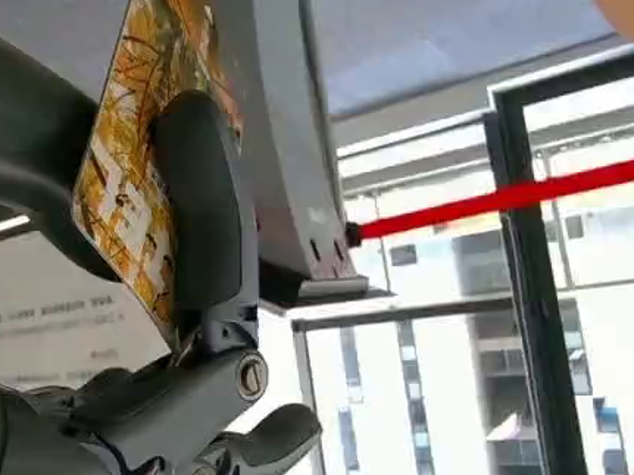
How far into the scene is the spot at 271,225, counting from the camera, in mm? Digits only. 1250
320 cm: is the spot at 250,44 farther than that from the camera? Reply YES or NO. NO
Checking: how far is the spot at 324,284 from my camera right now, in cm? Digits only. 122.6
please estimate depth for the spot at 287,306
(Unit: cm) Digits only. 109.7
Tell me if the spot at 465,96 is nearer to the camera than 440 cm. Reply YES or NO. YES
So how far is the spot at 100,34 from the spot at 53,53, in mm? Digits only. 210
